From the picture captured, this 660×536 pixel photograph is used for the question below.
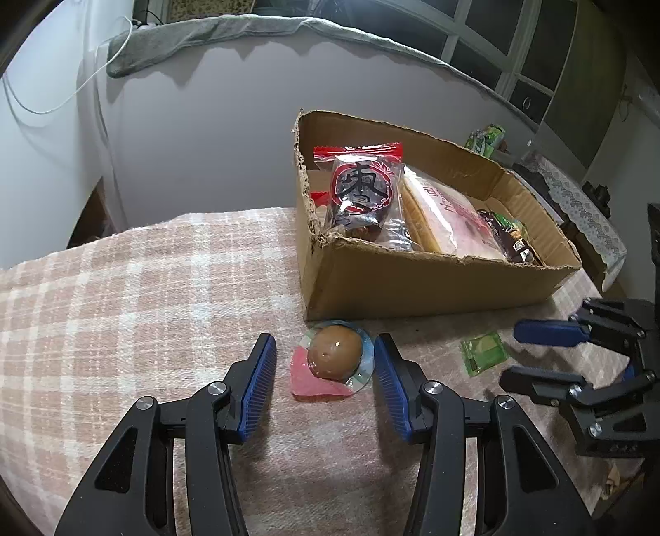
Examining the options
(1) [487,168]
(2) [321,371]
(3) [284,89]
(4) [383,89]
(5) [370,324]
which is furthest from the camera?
(4) [383,89]

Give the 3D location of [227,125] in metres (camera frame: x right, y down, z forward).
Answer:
(-0.213, -0.327, 0.457)

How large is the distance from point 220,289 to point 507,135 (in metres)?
1.160

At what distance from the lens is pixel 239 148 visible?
0.512 metres

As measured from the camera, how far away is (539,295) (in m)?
0.162

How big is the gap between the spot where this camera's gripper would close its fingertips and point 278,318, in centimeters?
2.8

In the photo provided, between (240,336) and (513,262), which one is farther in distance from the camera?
(513,262)

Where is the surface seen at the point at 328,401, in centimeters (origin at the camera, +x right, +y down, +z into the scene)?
(0.2, 6.2, 11.4)

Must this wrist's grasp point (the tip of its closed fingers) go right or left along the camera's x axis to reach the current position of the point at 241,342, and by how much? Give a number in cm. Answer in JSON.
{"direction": "left", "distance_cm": 4.3}

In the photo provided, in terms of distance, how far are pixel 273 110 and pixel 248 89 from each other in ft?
0.261

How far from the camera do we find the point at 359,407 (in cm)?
11.4

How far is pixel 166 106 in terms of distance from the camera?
14.25 inches

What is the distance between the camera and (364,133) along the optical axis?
210mm

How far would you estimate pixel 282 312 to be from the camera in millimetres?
140

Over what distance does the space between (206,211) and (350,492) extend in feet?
2.190

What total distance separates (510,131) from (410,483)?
1172 millimetres

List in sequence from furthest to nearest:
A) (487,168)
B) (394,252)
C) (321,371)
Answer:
(487,168) > (321,371) > (394,252)

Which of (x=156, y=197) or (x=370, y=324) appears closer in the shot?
(x=370, y=324)

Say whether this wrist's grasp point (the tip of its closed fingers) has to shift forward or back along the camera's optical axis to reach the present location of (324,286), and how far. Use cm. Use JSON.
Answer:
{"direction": "back", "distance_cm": 1.9}

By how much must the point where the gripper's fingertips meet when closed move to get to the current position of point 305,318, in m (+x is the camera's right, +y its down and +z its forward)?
(-0.010, -0.011, 0.007)

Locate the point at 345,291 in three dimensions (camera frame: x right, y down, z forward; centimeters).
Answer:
(0.9, 0.8, 11.4)

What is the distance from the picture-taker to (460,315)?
6.39 inches

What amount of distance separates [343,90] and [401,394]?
61.7 cm

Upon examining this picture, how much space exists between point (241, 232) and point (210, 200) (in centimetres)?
50.5

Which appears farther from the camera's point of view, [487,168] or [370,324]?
[487,168]

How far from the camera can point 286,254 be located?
168 millimetres

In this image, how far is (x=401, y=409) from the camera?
0.071 meters
